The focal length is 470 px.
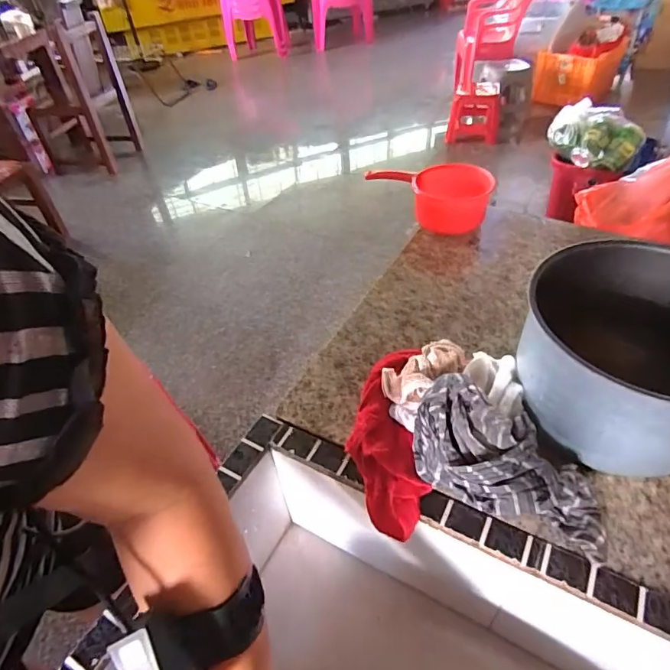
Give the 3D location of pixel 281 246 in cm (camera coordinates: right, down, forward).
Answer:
(-26.4, -43.3, 228.1)

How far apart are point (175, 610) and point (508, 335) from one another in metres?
0.540

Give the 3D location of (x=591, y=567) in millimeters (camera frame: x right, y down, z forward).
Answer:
(240, 217, 436)

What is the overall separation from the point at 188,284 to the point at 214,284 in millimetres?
125

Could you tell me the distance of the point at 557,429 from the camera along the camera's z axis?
48.2cm

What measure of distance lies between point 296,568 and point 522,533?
0.320 meters

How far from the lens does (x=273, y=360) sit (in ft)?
5.505

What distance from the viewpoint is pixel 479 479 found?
468 millimetres

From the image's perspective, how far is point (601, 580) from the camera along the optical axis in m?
0.429

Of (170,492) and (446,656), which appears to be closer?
(170,492)

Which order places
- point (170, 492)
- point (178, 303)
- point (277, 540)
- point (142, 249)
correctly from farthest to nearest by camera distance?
point (142, 249)
point (178, 303)
point (277, 540)
point (170, 492)

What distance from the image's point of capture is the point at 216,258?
2308mm

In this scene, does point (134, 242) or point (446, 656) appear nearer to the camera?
point (446, 656)

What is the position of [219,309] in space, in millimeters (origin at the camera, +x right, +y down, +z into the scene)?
(-481, -106, 1933)

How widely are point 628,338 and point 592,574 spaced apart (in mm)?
275

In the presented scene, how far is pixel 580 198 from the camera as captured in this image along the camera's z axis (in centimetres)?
88.6

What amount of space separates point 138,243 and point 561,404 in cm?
239.0

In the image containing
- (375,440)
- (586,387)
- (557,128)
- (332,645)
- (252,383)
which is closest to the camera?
(586,387)

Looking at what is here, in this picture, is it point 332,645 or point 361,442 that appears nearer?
point 361,442

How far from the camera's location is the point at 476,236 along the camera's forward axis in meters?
0.840

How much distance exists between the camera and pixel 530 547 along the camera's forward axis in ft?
1.495

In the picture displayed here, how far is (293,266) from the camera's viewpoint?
7.103ft

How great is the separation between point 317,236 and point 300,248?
0.460 ft
